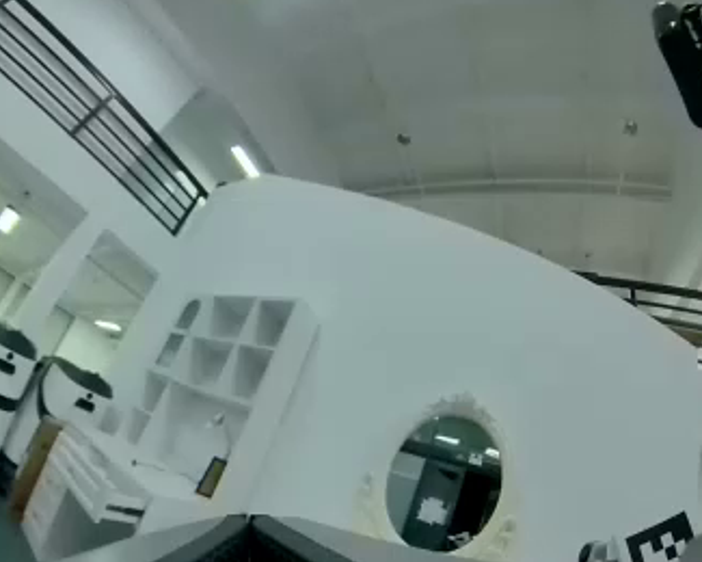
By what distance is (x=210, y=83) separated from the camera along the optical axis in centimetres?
383.0

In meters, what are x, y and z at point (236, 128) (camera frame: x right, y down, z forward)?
(-1.474, -2.203, 4.346)

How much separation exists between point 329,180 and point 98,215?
4324mm

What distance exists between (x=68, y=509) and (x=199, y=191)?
3.602m

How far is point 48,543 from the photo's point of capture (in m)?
0.772

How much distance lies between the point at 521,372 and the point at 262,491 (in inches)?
51.81

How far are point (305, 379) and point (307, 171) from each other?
4.540 metres

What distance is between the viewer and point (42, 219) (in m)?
2.971

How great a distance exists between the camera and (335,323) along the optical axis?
186.1 cm

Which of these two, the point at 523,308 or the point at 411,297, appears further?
the point at 411,297

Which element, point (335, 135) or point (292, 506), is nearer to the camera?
point (292, 506)

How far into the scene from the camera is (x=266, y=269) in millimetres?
2383

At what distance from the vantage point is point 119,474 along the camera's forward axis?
3.094 feet

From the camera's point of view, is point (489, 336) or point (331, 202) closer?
point (489, 336)

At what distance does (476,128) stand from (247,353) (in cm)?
488.5

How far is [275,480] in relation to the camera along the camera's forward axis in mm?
1356

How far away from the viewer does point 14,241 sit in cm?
359.7

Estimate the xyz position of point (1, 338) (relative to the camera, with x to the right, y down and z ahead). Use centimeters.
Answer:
(-198.6, 23.1, 117.2)

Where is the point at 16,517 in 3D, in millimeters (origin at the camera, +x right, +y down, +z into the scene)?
(-1835, 1307, 879)

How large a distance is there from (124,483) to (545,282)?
214.2 centimetres

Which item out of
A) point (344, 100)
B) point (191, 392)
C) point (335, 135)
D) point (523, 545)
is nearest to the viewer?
point (523, 545)

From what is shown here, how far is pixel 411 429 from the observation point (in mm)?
1353

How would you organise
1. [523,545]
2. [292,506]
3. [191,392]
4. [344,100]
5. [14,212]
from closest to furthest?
[523,545] → [292,506] → [191,392] → [14,212] → [344,100]
